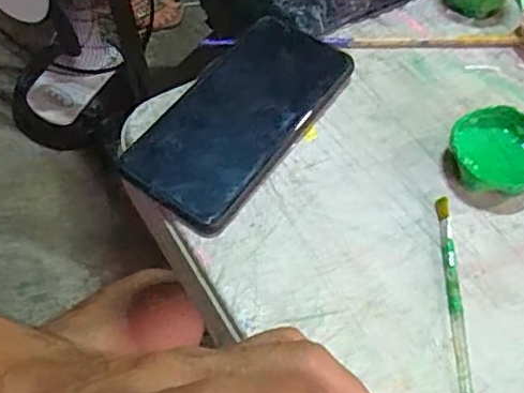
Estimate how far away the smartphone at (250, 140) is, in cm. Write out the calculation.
Edges: (309, 34), (160, 205)
Real size across the line of sight ≈ 14.4 cm
Apparent size = √((309 − 160)² + (205 − 34)²) = 227 px
Focal length ≈ 620 px
Distance from the camera = focal length × real size / apparent size = 620 × 14.4 / 227 = 39.3 cm
